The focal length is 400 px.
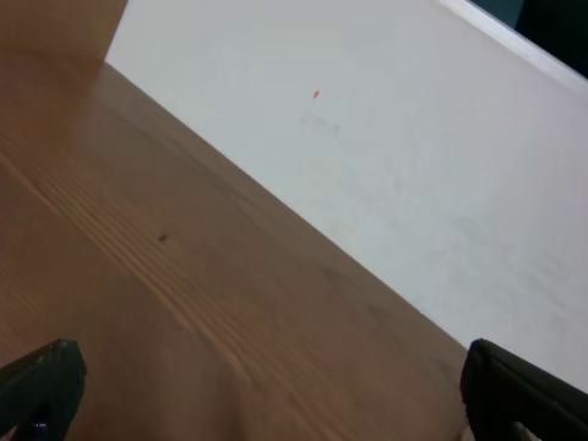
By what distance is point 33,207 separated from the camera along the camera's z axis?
0.325 m

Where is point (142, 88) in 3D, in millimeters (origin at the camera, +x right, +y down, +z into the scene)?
(-267, -231, 680)

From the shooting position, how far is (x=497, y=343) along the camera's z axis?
61.7cm

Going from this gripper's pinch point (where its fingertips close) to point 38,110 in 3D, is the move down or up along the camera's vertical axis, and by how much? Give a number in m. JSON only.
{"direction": "up", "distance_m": 0.162}

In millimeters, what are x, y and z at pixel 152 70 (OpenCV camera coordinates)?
(-243, -257, 664)

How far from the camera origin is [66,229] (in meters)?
0.329

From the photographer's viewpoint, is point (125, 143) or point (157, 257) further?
point (125, 143)

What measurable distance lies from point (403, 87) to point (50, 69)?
1.635 feet

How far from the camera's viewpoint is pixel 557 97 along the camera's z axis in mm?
510

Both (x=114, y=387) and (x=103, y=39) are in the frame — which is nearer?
(x=114, y=387)

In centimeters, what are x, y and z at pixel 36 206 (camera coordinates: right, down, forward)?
(-22.4, -1.2, 32.8)

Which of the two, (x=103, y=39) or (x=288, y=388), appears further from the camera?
(x=103, y=39)

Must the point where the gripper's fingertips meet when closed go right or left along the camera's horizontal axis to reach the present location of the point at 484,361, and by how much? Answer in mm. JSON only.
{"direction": "right", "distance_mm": 49}

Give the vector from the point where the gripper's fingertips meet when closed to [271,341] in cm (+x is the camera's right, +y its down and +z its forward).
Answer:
(-1.4, 8.0, 28.0)

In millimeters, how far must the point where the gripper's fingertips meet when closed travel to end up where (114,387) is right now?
204

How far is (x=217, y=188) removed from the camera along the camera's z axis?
55.7cm

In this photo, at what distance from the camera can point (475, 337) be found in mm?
625

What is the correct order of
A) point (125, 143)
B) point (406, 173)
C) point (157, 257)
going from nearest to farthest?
point (157, 257)
point (125, 143)
point (406, 173)

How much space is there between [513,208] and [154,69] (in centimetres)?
59.5

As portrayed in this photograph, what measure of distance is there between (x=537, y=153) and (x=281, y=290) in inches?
14.77

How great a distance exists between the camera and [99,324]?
27.9cm

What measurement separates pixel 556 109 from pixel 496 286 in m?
0.247

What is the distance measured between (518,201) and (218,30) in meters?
0.501

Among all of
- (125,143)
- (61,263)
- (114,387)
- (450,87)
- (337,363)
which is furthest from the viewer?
(450,87)

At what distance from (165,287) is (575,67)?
23.09 inches

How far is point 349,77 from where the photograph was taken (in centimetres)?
57.3

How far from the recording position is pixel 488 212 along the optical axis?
566mm
